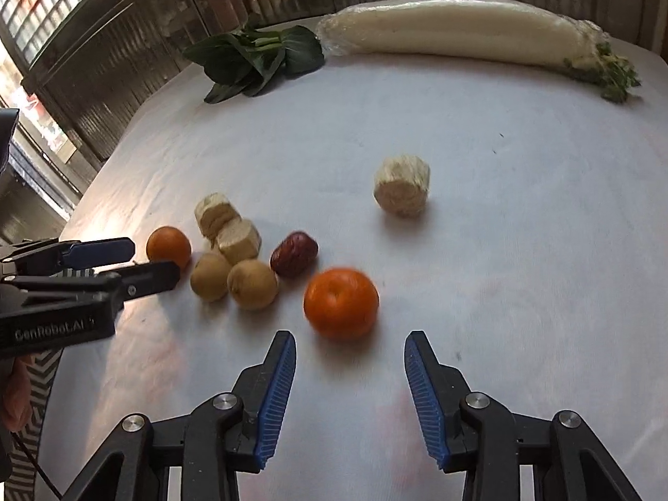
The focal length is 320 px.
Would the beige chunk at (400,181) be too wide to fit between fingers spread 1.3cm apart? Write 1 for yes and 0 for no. 1
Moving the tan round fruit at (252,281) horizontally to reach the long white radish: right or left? right
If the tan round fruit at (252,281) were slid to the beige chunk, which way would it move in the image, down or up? up
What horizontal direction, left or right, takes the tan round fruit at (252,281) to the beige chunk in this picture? right
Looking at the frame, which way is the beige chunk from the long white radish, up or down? down
